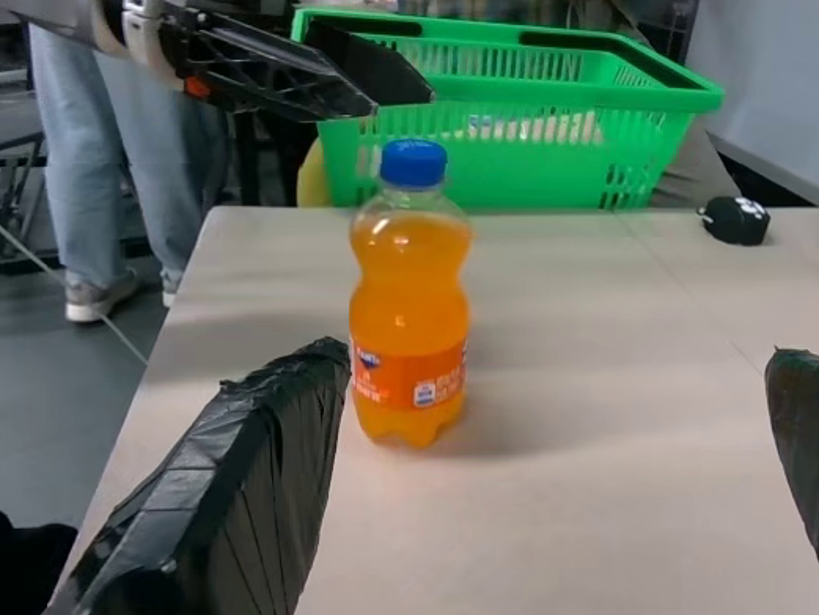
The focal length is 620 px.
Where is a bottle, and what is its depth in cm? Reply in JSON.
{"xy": [411, 235], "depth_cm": 28.7}
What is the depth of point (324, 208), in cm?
57.3
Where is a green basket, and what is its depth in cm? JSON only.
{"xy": [579, 148], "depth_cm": 60.7}
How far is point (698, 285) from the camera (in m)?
0.512
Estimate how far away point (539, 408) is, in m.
0.358
